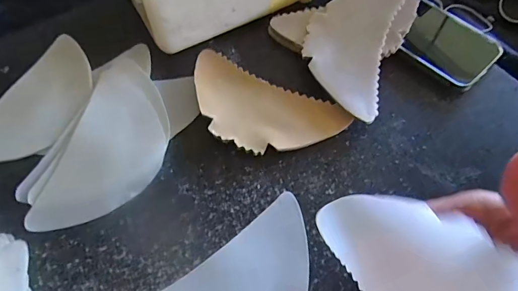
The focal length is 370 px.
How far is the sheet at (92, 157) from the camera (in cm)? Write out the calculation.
Edges: (130, 59), (39, 232)
Actual span: about 16.2 cm
Span in the image = sqrt((130 - 39)^2 + (232 - 59)^2) = 195 px
Depth = focal length * actual span / span in the image = 370 * 16.2 / 195 = 30.7 cm
